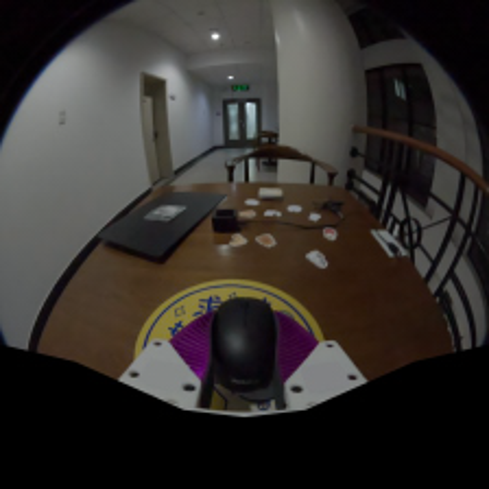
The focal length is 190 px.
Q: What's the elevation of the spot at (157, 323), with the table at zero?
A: approx. 0.0 cm
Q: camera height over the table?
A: approx. 20.3 cm
